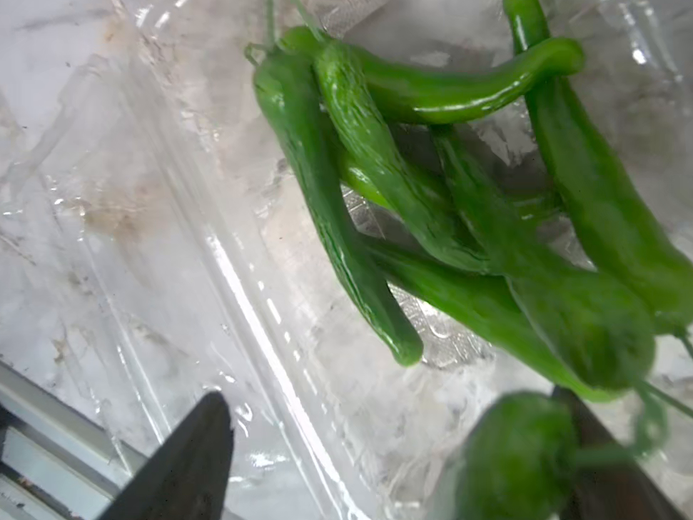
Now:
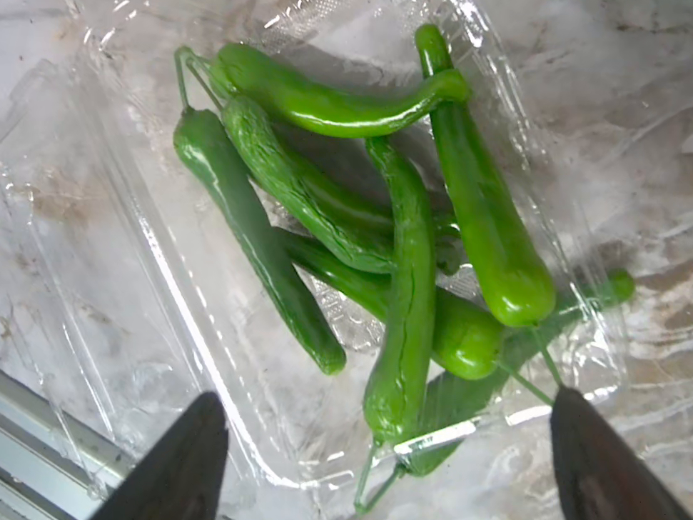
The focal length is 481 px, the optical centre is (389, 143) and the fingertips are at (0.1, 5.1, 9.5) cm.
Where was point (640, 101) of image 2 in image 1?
out of view
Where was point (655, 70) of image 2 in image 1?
out of view
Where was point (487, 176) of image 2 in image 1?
[601, 155]
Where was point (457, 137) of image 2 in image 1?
[560, 116]
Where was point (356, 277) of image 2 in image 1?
[445, 283]
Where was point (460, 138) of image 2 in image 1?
[564, 116]
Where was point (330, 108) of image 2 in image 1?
[412, 91]
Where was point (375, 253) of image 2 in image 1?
[472, 250]
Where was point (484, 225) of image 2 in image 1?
[604, 212]
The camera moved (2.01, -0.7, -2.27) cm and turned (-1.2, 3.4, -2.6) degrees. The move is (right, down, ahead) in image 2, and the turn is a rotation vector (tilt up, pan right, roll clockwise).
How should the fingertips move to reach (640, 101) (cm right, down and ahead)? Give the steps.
Same point in image 1: out of view, so can't triangulate
Estimated depth: about 17.9 cm
Right of the camera = (x - centre x) * depth / focal length = (640 - 389) * 17.9 / 481 = 9.3 cm
Down from the camera = (y - centre y) * depth / focal length = (101 - 143) * 17.9 / 481 = -1.6 cm
Offset = (right, down, depth) - fingertips = (9.3, -1.6, 17.9) - (0.1, 5.1, 9.5) = (9.2, -6.7, 8.4) cm
If I closed now, would that point be between the fingertips? no
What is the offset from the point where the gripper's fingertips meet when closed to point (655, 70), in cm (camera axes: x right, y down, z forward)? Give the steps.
Same point in image 1: out of view, so can't triangulate
Estimated depth: about 17.6 cm
Right of the camera: about 9.7 cm
Down from the camera: about -2.5 cm
Offset = (right, down, depth) - fingertips = (9.7, -2.5, 17.6) - (0.1, 5.1, 9.5) = (9.6, -7.6, 8.1) cm
If I closed now, would that point be between the fingertips? no
